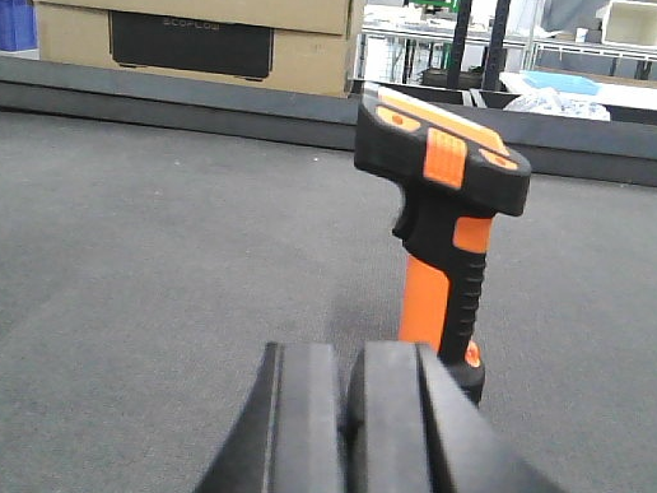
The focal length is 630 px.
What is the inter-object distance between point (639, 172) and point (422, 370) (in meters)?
0.907

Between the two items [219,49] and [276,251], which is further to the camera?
[219,49]

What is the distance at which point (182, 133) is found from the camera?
3.189 feet

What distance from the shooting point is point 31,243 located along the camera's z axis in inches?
22.08

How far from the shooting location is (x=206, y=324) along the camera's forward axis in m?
0.459

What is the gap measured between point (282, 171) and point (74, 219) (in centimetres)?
28.8

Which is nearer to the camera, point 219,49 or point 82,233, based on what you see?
point 82,233

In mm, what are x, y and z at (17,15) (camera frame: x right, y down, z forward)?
(-824, -613, 1677)

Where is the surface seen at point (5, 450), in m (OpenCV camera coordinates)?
(-0.163, 0.103, 0.331)

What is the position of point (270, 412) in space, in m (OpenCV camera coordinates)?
(-0.009, 0.025, 0.095)

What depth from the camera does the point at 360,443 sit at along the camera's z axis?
91mm

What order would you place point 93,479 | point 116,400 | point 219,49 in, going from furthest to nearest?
point 219,49, point 116,400, point 93,479

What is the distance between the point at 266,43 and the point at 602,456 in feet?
2.533

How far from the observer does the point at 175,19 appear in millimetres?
950

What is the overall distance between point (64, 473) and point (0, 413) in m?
0.064

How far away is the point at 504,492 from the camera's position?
0.253 feet

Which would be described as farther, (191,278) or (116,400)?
(191,278)

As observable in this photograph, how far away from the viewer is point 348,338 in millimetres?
455

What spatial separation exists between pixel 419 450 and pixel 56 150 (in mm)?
844

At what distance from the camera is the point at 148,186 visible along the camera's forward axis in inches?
28.69

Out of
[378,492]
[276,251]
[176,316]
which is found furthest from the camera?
[276,251]

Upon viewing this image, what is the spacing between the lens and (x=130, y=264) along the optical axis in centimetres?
53.9

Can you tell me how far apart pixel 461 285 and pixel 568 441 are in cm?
11.2
